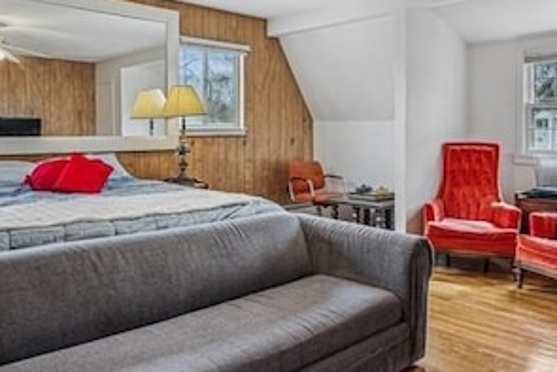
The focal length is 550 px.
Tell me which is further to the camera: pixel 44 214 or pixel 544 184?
pixel 544 184

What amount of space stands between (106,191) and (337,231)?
5.64 ft

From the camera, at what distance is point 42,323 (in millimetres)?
2011

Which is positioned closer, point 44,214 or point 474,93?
point 44,214

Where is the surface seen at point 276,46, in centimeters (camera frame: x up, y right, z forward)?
(154, -2, 590)

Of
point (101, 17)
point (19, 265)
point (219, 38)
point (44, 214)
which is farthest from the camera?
point (219, 38)

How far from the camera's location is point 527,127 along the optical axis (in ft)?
16.8

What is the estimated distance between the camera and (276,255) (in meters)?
2.86

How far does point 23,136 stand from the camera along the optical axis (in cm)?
414

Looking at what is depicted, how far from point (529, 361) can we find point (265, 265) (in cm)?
142

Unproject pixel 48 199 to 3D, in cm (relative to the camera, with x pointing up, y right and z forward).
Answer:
(-7, -140, 331)

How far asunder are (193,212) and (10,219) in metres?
0.92

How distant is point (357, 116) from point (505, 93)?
1491 mm

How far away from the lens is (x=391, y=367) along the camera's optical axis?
258 cm

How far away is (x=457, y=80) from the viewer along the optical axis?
5283 mm

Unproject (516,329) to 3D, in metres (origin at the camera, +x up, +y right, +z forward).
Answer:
(-0.83, 1.39, 3.28)

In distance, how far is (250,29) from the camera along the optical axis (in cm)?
564

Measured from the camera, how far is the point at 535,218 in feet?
13.9

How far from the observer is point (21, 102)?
4126 mm

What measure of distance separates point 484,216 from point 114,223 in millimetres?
3312

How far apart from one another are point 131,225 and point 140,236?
0.37 meters

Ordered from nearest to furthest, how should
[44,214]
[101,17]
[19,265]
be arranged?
[19,265]
[44,214]
[101,17]

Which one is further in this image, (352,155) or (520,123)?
(352,155)
